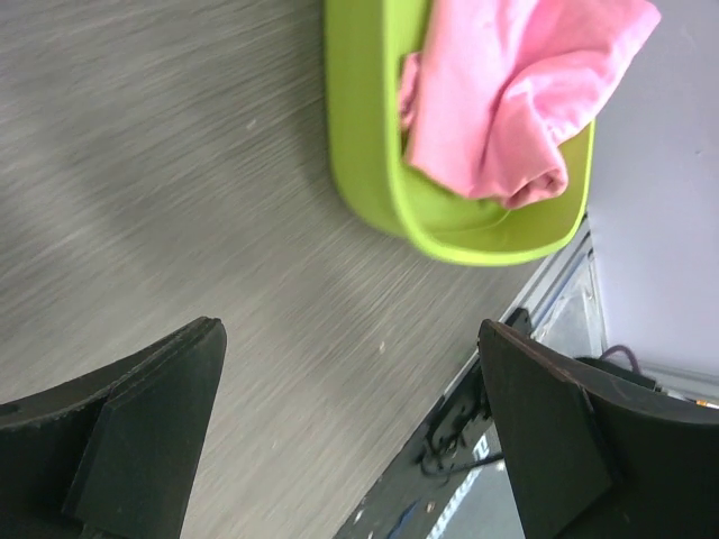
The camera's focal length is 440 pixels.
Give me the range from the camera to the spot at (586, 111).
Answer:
38.5 centimetres
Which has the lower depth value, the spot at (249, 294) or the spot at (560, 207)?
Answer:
the spot at (249, 294)
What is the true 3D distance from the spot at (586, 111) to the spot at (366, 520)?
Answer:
39.7 centimetres
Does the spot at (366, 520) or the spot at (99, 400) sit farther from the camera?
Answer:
the spot at (366, 520)
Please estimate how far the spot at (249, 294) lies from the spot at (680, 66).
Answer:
49.2 centimetres
